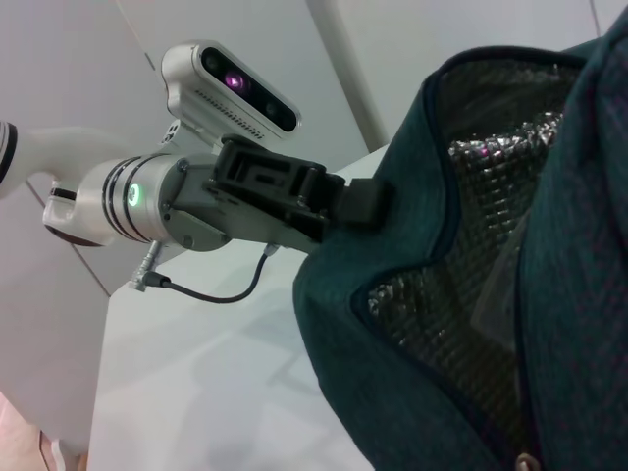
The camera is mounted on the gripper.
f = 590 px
sensor-to-spot at [78, 379] distance: 155 centimetres
depth reading for the spot at [283, 289]: 56 centimetres
the spot at [27, 295] camera range: 139 centimetres
proximity winner the spot at [311, 141] vs the spot at [139, 316]: the spot at [139, 316]
the spot at [106, 150] depth estimate: 43 centimetres
the spot at [311, 141]–the spot at [27, 295] distance: 75 centimetres
sensor-to-spot at [42, 312] distance: 142 centimetres
